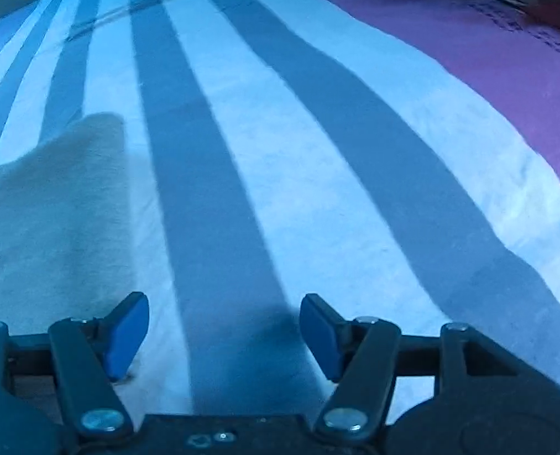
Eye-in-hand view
**Question:** How far off is the spot at pixel (521, 183) from whoever took this picture? I need it in cm. Tell me briefly.
**Answer:** I'd say 19.6 cm.

**Question:** How do the spot at pixel (62, 86) and the spot at pixel (472, 188) compare, which is closer to the camera? Tell me briefly.
**Answer:** The spot at pixel (472, 188) is nearer.

**Question:** What's the length of the vector from the spot at pixel (471, 235) to the spot at pixel (141, 262)? I need it in cm. Tell me briefly.
**Answer:** Close to 16.5 cm.

